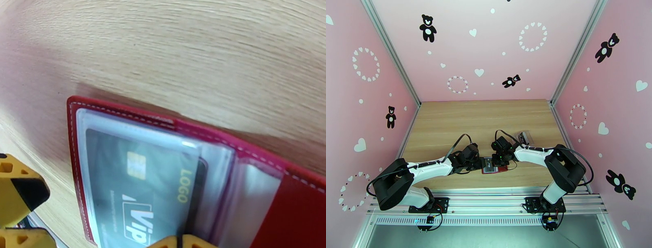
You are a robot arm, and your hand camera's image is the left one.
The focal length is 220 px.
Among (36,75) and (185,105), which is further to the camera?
(36,75)

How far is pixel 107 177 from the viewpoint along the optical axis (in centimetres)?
9.4

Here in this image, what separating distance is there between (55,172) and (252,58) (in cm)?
15.0

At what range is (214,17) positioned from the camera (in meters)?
0.063

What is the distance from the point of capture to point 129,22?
80mm

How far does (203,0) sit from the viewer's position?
0.063m

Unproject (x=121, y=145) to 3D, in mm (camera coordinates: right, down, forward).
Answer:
(-16, 9, 86)

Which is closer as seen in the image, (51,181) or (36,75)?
(36,75)

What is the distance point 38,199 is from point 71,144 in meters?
0.046

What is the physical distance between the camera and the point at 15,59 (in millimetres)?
150

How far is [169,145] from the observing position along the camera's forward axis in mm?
76

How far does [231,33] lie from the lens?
0.202 feet

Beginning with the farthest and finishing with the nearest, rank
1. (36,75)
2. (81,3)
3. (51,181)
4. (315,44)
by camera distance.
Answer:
(51,181), (36,75), (81,3), (315,44)

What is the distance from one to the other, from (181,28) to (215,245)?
8.7cm

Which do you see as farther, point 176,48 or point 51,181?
point 51,181

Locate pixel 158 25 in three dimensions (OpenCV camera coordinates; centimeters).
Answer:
(-0.2, -3.6, 7.4)

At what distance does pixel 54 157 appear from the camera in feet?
0.461

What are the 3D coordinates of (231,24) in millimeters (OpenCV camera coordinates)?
(21, -32, 61)

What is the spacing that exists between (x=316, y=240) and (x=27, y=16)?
22.2 centimetres

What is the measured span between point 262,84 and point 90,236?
0.141 metres

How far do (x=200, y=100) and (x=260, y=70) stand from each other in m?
0.023

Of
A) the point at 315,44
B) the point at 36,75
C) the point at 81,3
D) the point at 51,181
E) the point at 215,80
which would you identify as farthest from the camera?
the point at 51,181

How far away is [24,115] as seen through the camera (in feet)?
0.514
